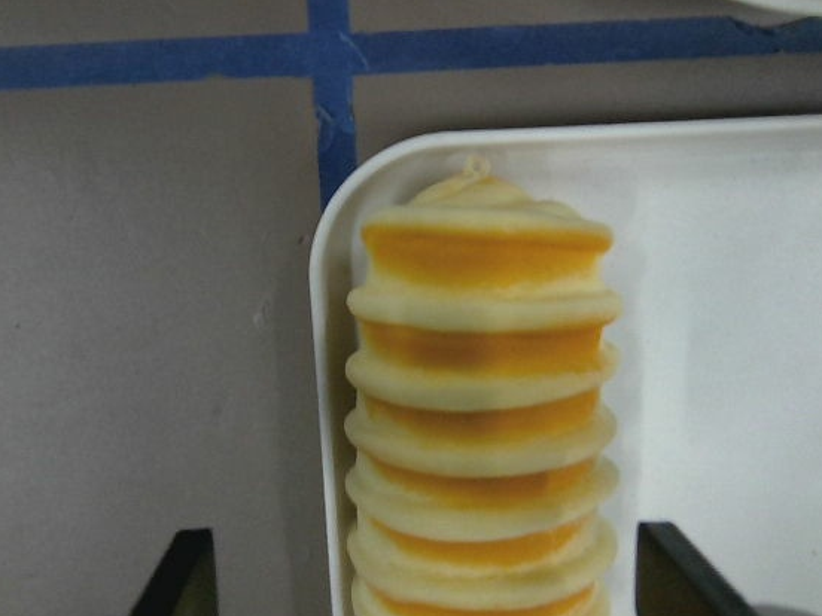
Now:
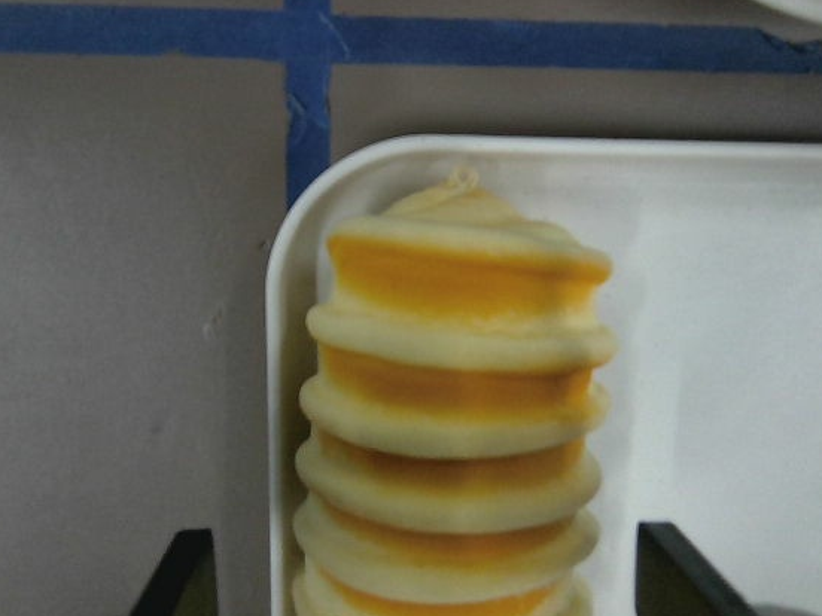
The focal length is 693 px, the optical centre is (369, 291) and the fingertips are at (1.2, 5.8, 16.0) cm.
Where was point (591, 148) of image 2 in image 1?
[588, 133]
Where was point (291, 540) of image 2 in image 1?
[344, 500]
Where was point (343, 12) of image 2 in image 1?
[360, 30]
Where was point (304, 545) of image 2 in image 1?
[356, 501]
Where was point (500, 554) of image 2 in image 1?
[532, 495]
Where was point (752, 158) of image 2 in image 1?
[732, 133]
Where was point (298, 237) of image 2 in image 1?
[334, 230]
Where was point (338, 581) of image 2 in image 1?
[390, 529]
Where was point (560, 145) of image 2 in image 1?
[561, 133]
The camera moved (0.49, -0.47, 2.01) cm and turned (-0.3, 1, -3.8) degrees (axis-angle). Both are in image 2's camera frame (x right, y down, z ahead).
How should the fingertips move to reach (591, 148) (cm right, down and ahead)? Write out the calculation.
In image 1: (588, 133)
Lens distortion: small
Without the rotation = (588, 133) rotated by (0.3, -1, 3.8) degrees = (585, 144)
Parallax in x = 585 - 591 = -6 px, too small to triangulate
Estimated depth: about 14.9 cm
Right of the camera = (x - centre x) * depth / focal length = (591 - 369) * 14.9 / 693 = 4.8 cm
Down from the camera = (y - centre y) * depth / focal length = (148 - 291) * 14.9 / 693 = -3.1 cm
From the fingertips = (right, down, depth) - fingertips = (4.8, -3.1, 14.9) - (1.2, 5.8, 16.0) = (3.6, -8.9, -1.1) cm
Is that point where the fingertips would close? no
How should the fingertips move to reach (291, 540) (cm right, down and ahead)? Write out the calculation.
In image 1: (344, 500)
Lens distortion: small
Without the rotation = (344, 500) rotated by (0.3, -1, 3.8) degrees = (318, 494)
Parallax in y = 494 - 540 = -46 px
Pixels from centre = 494 - 291 = 203 px
Depth = (focal length * move down - pixels from centre * move ahead) / parallax = (693 * (-0.47) - 203 * 2.01) / (-46) = (-325.71 - 408.03) / (-46) = -733.74 / (-46) = 16.0 cm
Right of the camera = (x - centre x) * depth / focal length = (291 - 369) * 16.0 / 693 = -1.8 cm
Down from the camera = (y - centre y) * depth / focal length = (540 - 291) * 16.0 / 693 = 5.7 cm
From the fingertips = (right, down, depth) - fingertips = (-1.8, 5.7, 16.0) - (1.2, 5.8, 16.0) = (-3.0, -0.1, 0.0) cm
Is that point where the fingertips would close? maybe
